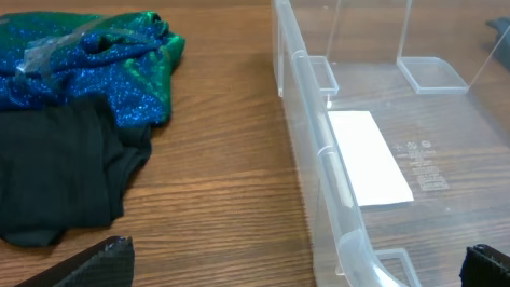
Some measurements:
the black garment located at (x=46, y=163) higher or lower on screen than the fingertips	higher
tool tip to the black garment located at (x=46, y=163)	246 millimetres
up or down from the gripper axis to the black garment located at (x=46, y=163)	down
